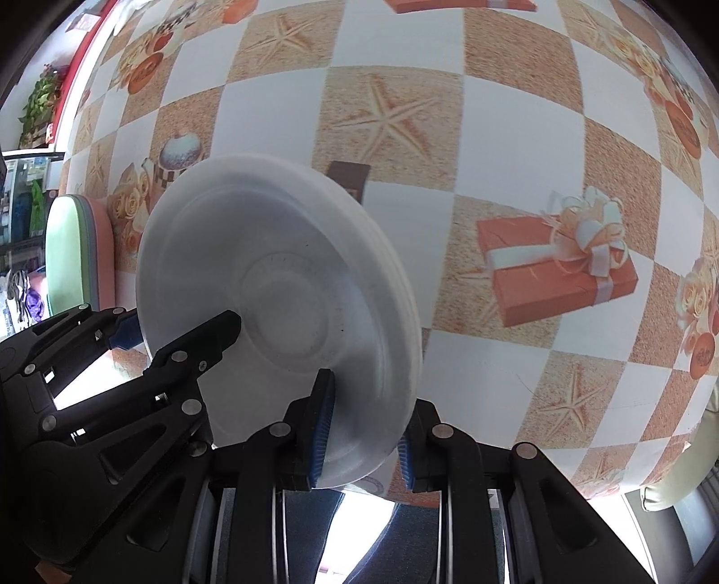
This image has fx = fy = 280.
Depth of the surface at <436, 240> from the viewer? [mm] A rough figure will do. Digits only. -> 145
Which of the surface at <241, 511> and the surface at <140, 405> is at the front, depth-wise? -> surface at <241, 511>
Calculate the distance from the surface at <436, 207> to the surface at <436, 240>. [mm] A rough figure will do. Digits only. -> 18
